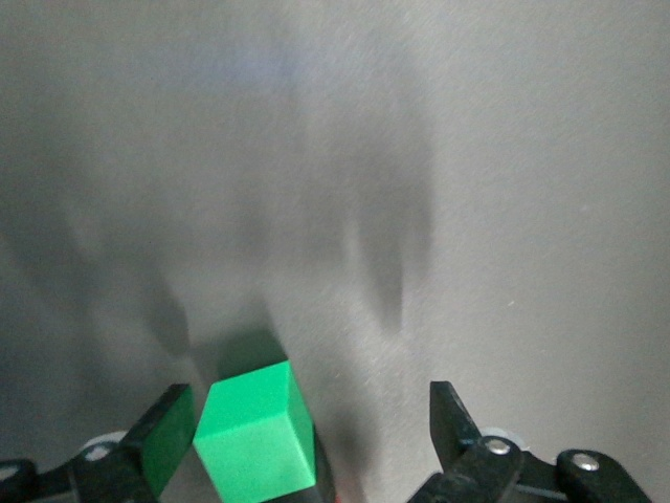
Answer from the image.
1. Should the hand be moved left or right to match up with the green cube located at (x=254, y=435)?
left
